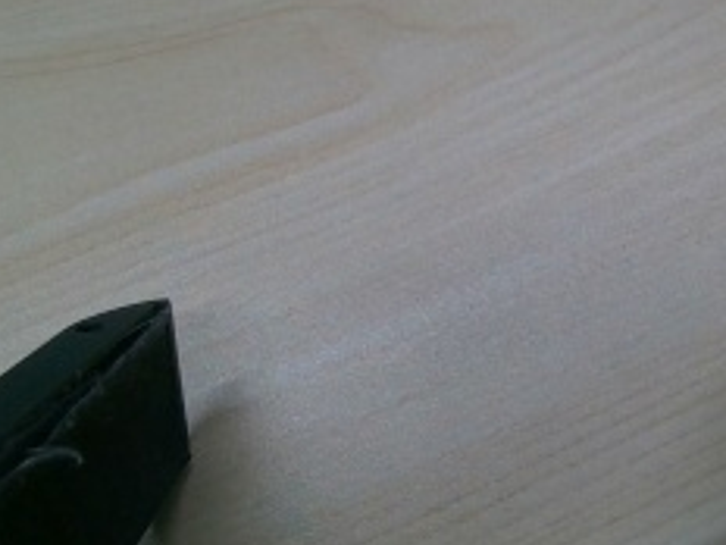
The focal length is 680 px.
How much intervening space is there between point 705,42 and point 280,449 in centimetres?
11.0

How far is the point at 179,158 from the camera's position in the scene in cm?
12.9

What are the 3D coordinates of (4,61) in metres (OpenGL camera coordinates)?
(-0.070, 0.042, -0.145)

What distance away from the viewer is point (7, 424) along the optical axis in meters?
0.06

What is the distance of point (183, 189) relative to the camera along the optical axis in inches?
4.94

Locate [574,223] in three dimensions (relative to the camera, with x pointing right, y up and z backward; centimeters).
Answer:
(3.6, 0.8, -11.2)

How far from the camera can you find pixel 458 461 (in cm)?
9.7

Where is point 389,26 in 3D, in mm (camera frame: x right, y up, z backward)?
(6, 49, -138)

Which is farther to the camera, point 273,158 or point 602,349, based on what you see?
point 273,158

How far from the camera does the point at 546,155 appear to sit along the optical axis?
0.12 meters

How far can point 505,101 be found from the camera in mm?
126

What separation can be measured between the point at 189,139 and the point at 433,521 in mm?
81

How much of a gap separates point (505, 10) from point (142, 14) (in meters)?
0.07

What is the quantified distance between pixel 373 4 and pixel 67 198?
0.07 meters

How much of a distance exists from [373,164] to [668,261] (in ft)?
0.18

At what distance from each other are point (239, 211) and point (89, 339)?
4.7cm

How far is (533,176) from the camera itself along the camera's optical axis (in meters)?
0.12

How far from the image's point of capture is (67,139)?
13.4 cm

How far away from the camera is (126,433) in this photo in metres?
0.08

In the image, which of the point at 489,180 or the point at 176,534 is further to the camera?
the point at 489,180

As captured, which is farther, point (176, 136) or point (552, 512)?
point (176, 136)
